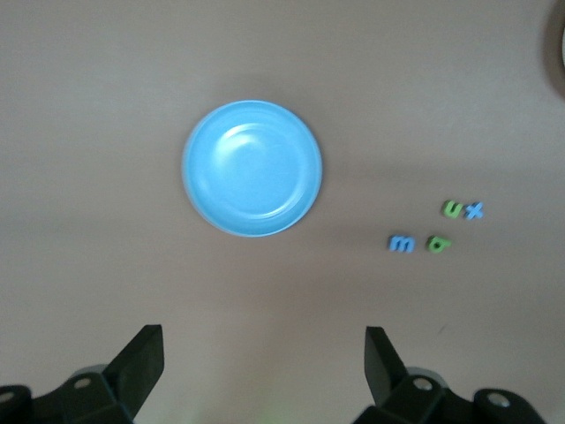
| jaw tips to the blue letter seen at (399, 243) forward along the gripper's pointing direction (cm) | 38.9 |
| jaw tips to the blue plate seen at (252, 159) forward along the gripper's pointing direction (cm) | 36.5 |
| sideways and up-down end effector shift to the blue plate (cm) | left by 4.1 and up by 11.6 |
